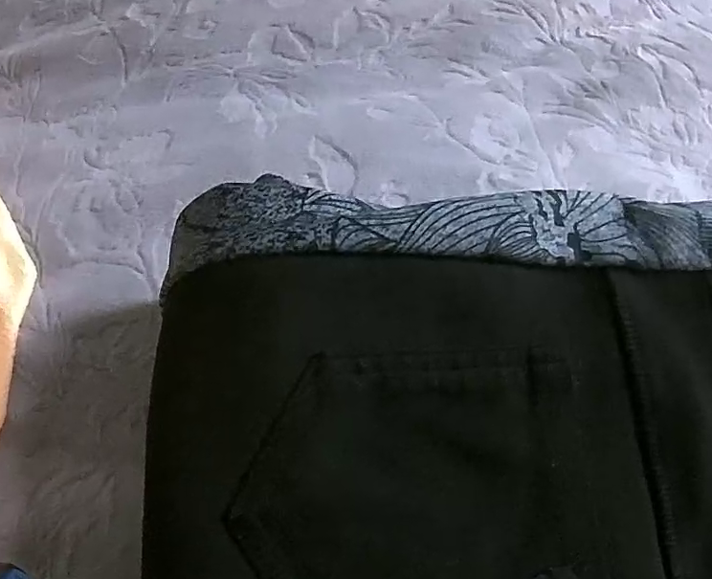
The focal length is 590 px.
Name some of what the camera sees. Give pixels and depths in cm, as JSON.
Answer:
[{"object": "lavender embossed bedspread", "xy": [367, 61], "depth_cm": 34.0}, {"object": "folded blue-grey patterned garment", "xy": [463, 229], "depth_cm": 20.7}]

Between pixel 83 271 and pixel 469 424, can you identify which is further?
pixel 83 271

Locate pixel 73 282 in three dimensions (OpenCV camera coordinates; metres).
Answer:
(-0.130, -0.007, 0.257)

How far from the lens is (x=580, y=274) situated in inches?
8.57

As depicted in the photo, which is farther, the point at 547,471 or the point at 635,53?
the point at 635,53

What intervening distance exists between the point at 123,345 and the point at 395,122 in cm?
18.2

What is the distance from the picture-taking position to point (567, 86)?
13.86 inches

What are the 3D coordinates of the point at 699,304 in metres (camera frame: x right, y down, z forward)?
(0.140, 0.000, 0.216)

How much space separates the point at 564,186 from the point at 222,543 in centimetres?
25.8

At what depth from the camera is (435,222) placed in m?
0.206

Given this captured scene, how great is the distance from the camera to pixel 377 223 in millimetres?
204

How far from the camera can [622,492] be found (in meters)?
0.182

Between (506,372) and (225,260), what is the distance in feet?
0.328

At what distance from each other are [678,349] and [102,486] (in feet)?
0.767

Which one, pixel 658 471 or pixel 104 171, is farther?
pixel 104 171

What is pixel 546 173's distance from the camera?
0.318 m

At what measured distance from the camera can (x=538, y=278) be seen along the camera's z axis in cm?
21.3

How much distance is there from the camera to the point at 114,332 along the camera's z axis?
24.7 centimetres
